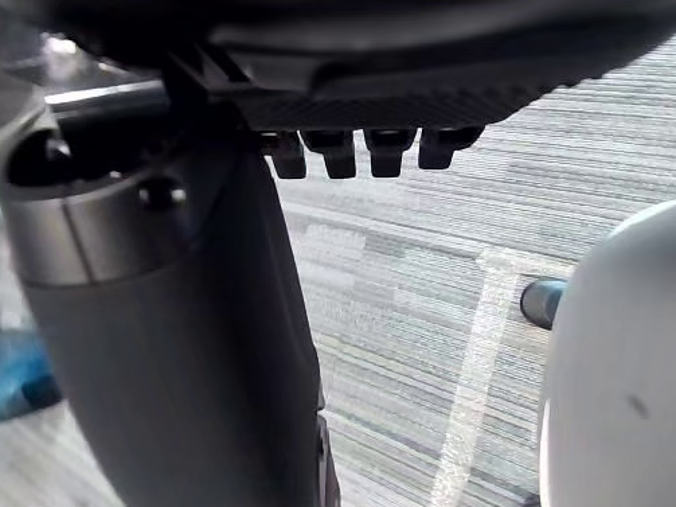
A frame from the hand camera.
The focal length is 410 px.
Relative to the camera, the spot at pixel (11, 482) sits at a depth of 92.8 cm.
The z-distance from the camera to the spot at pixel (448, 428) is 55.5 cm.
Relative to the spot at pixel (325, 457), the spot at pixel (518, 326) is further back by 43.9 cm.
Of the spot at pixel (54, 472) and the spot at pixel (110, 358), nearest the camera position is the spot at pixel (110, 358).
